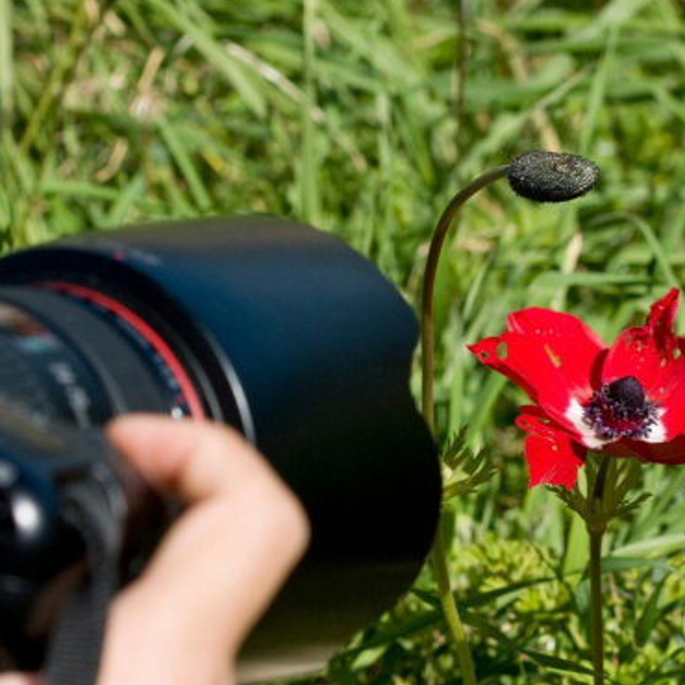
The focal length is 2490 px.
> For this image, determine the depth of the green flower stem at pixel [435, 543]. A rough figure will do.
around 53 centimeters
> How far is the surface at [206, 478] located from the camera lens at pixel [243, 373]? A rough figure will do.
around 4 centimeters
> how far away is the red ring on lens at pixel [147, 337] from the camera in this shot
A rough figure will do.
around 49 centimeters
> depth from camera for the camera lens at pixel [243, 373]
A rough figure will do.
around 48 centimeters
